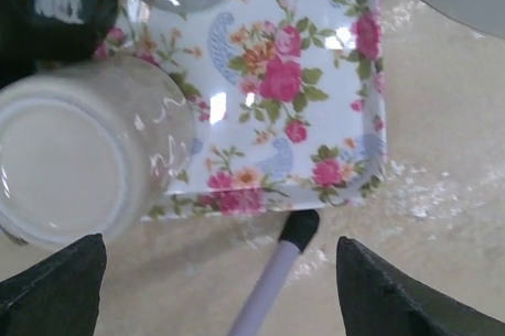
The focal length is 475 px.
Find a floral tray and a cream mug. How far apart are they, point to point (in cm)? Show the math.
Floral tray: pixel (288, 86), depth ≈ 27.0 cm
Cream mug: pixel (63, 148), depth ≈ 20.4 cm
Offset across the image ≈ 11.0 cm
Depth offset = 27.0 - 20.4 = 6.6 cm
Distance = √(offset across the image² + depth offset²) = √(11.0² + 6.6²) = 12.8 cm
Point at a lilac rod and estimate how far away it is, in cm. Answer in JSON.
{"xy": [256, 296], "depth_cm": 25.6}
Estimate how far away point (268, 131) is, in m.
0.279
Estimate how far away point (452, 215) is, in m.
0.283
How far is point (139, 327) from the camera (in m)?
0.333
